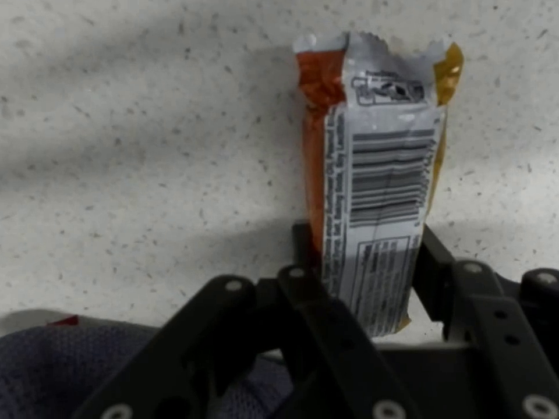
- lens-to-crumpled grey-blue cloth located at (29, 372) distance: 15.5 cm.
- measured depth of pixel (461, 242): 17.6 cm.
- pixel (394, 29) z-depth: 13.0 cm.
